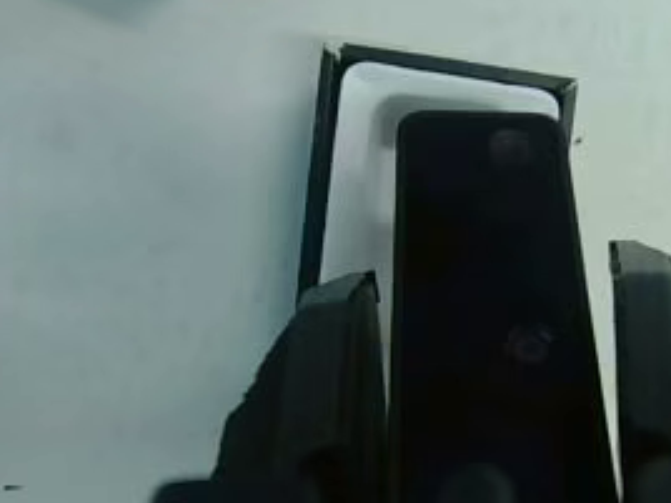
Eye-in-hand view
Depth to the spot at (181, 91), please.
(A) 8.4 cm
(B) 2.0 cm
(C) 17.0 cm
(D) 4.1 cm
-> (C) 17.0 cm
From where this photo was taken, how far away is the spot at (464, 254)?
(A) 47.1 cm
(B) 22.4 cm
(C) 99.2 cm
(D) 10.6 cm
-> (D) 10.6 cm
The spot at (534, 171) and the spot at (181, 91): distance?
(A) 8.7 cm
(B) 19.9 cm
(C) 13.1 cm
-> (A) 8.7 cm
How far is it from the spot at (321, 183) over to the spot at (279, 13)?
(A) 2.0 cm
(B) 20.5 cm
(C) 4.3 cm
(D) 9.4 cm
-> (C) 4.3 cm
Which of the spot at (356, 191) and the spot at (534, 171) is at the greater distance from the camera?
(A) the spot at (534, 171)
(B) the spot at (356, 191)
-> (B) the spot at (356, 191)
